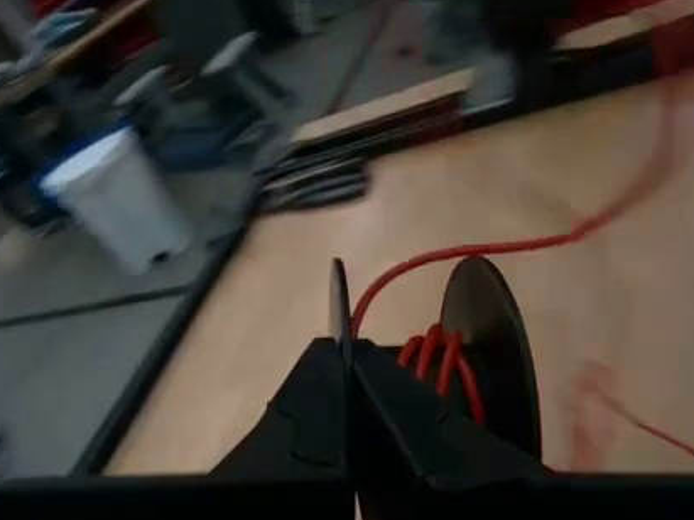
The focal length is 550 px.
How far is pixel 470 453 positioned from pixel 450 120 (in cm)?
61.8

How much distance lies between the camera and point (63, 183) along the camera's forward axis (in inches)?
91.67

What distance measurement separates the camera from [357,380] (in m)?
0.087

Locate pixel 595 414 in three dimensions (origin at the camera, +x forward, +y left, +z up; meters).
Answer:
(0.322, -0.142, -0.089)

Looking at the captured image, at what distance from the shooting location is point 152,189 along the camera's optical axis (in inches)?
98.32

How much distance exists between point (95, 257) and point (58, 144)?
90.8 cm

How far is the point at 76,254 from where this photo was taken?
332.3 cm

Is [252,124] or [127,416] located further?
[252,124]

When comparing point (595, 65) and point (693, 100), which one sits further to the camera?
point (595, 65)

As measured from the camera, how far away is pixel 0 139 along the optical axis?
3331 mm

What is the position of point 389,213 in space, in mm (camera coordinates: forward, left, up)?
(588, -43, 49)

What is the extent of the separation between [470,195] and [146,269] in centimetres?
242.0

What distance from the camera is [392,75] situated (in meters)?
3.143

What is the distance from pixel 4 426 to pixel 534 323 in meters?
2.450

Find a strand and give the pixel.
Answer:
(554, 240)

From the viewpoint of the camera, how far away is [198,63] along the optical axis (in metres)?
2.129

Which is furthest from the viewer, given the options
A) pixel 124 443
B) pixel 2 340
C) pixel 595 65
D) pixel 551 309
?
pixel 2 340

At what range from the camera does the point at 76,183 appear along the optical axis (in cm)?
232.7
